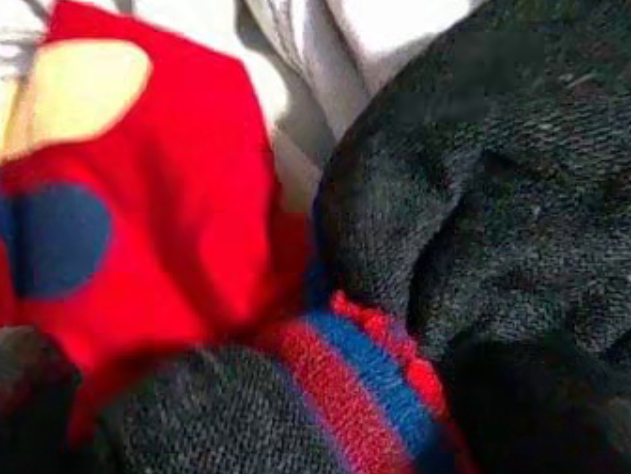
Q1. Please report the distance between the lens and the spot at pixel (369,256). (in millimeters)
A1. 105

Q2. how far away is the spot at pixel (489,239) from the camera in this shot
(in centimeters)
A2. 10

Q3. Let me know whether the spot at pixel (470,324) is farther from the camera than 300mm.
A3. nope

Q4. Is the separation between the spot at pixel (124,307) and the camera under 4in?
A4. nope

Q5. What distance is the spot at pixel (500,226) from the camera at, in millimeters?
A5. 105

